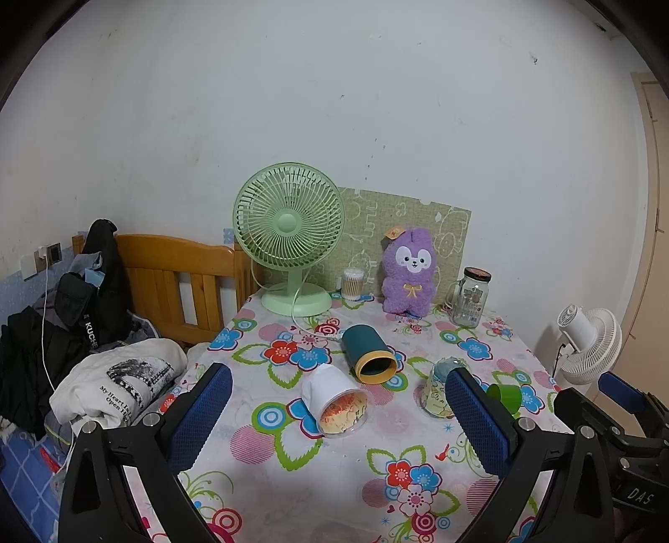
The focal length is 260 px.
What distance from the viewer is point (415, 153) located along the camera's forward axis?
578 mm

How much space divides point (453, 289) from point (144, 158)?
108.0 cm

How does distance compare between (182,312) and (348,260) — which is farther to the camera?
(182,312)

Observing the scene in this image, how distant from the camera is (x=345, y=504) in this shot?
199 mm

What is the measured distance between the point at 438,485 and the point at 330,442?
5.71 inches

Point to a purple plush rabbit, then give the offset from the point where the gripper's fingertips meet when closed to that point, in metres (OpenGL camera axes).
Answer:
(409,273), offset (0.174, 0.078, -0.468)

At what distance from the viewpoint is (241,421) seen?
289 millimetres

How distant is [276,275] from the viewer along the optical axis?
2.363 feet

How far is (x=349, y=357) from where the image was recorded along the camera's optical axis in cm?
41.7

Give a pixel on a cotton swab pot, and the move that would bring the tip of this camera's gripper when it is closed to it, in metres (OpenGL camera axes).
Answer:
[352,283], offset (0.042, 0.056, -0.541)

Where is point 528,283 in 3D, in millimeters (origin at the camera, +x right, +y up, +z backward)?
(637, 27, -680)

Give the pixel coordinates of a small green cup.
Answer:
(503, 397)

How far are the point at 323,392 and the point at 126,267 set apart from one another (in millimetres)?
876

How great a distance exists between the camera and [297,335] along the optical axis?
501 mm

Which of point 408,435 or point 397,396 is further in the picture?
point 397,396

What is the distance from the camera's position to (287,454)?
0.255 metres

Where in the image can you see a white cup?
(334, 399)

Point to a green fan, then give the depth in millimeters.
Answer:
[290, 234], 460 millimeters

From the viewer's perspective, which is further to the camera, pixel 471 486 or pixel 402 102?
pixel 402 102

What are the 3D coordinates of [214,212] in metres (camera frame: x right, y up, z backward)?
(-0.351, 0.228, -0.658)

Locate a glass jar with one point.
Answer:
(471, 298)

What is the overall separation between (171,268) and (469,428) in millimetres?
853

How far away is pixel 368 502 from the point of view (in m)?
0.202
